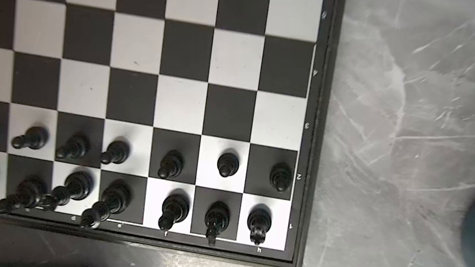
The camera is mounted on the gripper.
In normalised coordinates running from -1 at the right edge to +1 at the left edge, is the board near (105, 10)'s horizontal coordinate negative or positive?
positive
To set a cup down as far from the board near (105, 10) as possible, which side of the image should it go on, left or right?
right
